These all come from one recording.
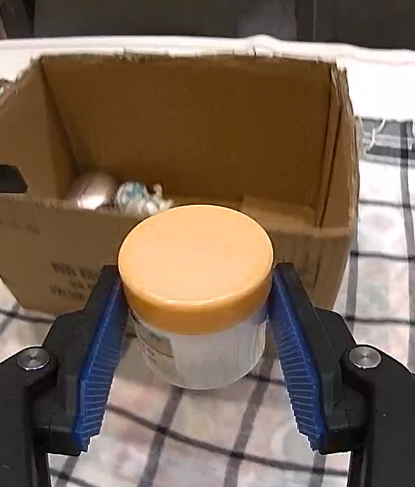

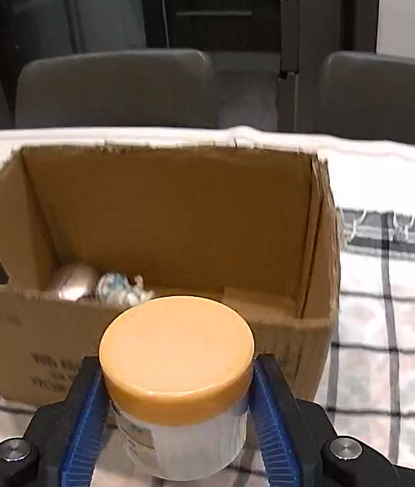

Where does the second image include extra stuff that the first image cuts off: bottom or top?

Top

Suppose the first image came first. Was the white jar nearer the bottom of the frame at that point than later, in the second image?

No

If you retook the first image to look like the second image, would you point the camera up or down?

Up

